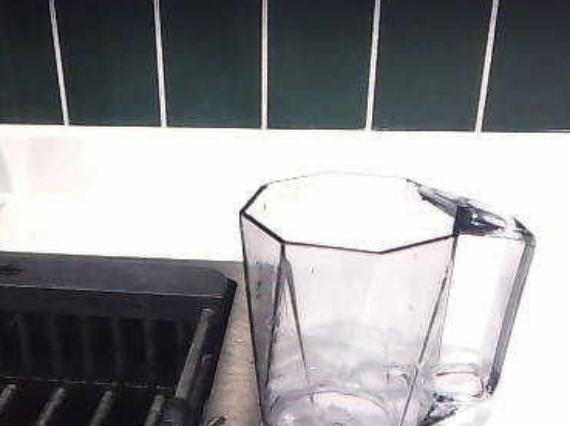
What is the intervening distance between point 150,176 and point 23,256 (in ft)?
0.44

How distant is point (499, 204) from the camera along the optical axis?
0.54 meters

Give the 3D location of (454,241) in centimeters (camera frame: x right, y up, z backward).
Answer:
(5.5, -1.0, -23.8)

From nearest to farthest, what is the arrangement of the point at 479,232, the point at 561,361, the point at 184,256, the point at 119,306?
the point at 479,232 < the point at 561,361 < the point at 119,306 < the point at 184,256

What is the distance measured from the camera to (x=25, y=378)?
42.6 centimetres

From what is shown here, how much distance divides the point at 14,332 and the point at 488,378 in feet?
0.89

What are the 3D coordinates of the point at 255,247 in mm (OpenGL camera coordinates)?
(-10, -12, -247)

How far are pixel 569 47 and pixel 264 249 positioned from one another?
354 millimetres

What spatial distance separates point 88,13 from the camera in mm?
510

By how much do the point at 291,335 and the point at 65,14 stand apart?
14.26 inches

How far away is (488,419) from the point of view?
0.31 metres

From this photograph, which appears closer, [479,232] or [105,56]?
[479,232]

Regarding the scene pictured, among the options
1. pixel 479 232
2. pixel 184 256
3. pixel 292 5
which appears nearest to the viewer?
pixel 479 232

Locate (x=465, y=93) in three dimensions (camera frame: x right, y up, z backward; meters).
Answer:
(0.127, 0.084, -0.521)

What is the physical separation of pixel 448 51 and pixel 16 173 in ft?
1.10

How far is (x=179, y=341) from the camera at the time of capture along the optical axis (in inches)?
15.98

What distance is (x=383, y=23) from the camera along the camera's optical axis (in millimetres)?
506

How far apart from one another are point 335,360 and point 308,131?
1.010 ft

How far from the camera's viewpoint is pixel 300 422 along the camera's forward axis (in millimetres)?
263

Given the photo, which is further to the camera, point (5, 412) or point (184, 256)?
point (184, 256)

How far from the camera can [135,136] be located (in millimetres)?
531

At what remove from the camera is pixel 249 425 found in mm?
292

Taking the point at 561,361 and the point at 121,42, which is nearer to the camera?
the point at 561,361
